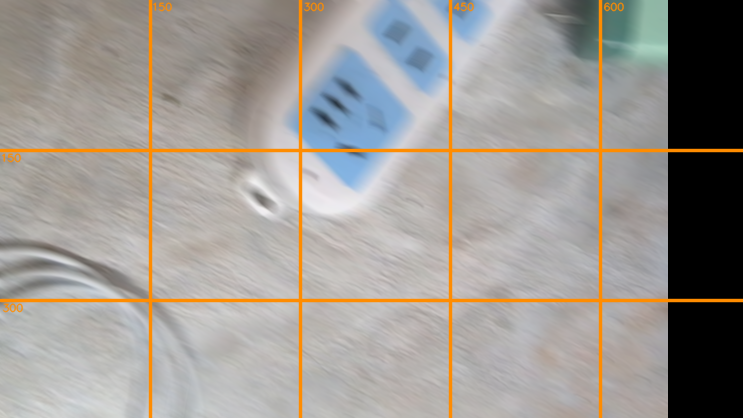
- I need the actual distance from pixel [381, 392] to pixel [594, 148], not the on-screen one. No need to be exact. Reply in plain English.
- roughly 0.14 m
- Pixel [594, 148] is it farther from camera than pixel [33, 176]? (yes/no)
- Yes.
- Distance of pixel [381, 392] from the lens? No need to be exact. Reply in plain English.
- It's roughly 0.25 m from the lens.
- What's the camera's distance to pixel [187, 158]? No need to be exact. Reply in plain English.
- Roughly 0.19 m from the viewpoint.
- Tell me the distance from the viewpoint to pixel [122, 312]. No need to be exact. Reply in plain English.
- About 0.19 m from the camera.
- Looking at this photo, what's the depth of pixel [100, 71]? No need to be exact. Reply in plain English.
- Close to 0.17 m.
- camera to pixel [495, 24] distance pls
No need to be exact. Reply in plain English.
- Somewhere near 0.21 m.
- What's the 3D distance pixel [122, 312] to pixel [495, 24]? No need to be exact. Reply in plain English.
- Roughly 0.16 m.
